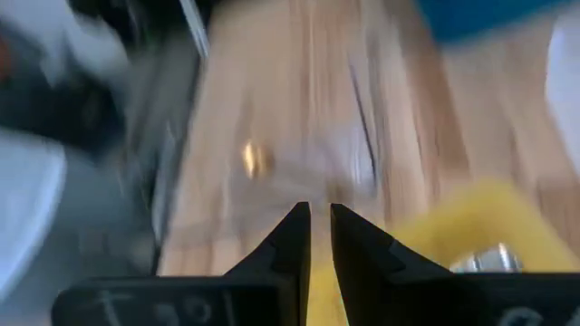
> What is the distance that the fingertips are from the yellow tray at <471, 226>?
8.6 inches.
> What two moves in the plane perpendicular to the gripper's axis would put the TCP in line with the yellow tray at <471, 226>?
Right 5.9 inches, down 3.6 inches.
